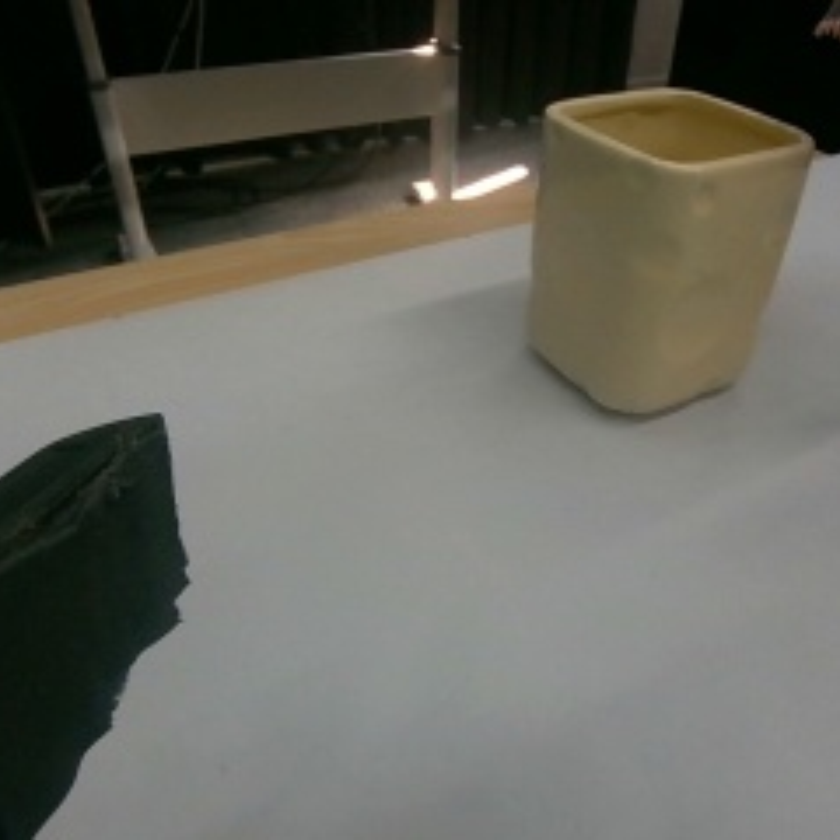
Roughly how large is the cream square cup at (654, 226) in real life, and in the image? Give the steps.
True size ≈ 13.9 cm
Edges: (606, 404), (690, 93)
Size in pixels = √((690 − 606)² + (404 − 93)²) = 322 px
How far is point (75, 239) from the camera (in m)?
1.763
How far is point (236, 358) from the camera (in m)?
0.346
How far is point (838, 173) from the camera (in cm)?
56.9
